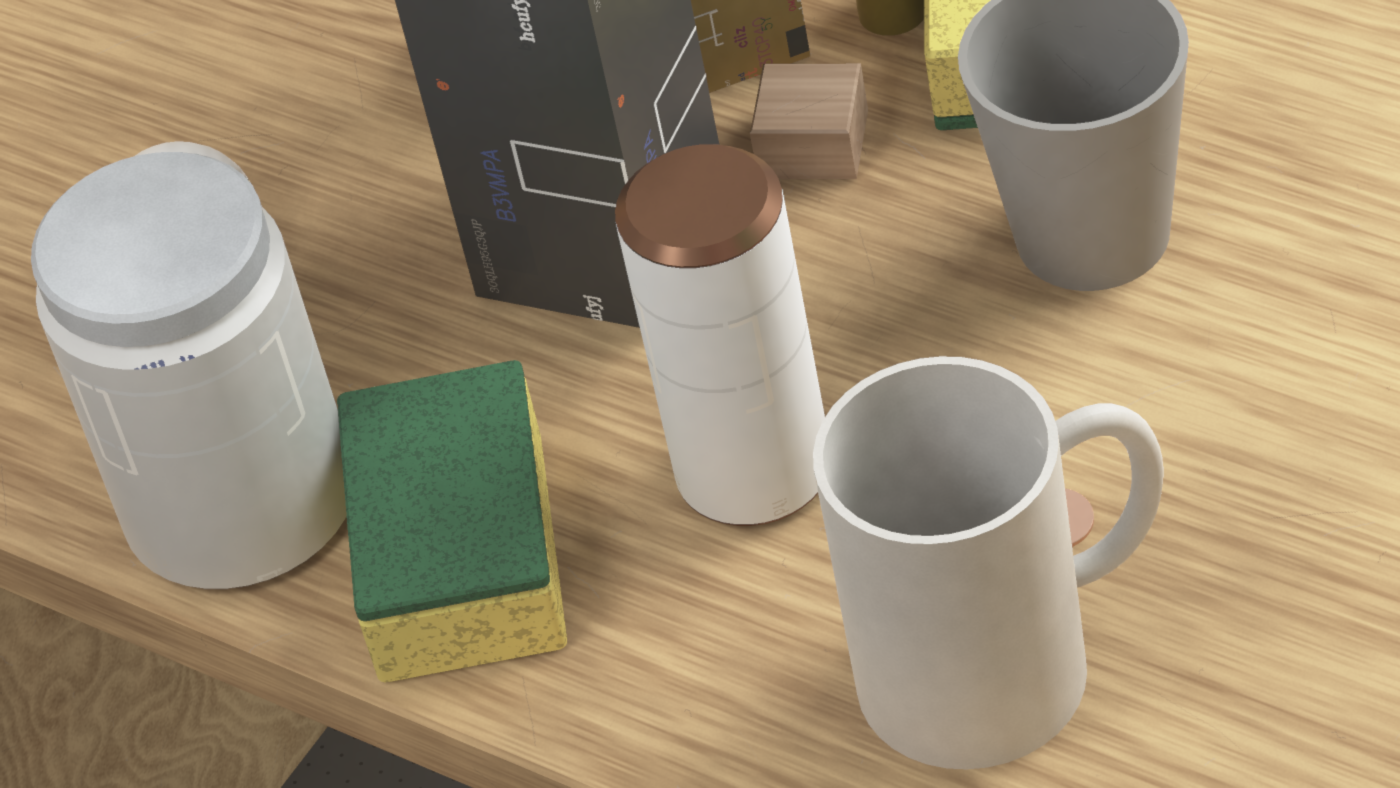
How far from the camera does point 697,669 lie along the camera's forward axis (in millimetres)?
1325

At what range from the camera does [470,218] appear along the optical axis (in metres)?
1.42

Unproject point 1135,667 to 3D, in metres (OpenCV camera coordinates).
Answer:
(0.138, 0.087, 1.300)

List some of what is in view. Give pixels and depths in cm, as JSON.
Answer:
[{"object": "mug", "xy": [985, 595], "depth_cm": 122.1}, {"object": "jar", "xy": [192, 368], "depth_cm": 129.1}]

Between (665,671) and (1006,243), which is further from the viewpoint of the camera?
(1006,243)

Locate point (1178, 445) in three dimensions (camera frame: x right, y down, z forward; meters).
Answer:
(0.159, 0.017, 1.358)

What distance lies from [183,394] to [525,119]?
0.15m

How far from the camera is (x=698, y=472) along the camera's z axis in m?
1.34

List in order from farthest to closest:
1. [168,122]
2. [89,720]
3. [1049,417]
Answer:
[89,720] → [168,122] → [1049,417]

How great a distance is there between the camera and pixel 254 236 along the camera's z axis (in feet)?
4.24

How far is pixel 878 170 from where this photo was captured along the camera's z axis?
4.803 ft

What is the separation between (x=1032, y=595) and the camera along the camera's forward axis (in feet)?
4.05

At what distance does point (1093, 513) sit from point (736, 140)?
0.23 meters

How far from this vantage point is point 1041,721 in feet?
4.19

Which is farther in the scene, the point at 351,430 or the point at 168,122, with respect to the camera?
the point at 168,122

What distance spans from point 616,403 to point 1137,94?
0.21 meters

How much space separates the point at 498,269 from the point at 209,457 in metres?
0.16

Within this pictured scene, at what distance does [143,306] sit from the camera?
127.8 centimetres
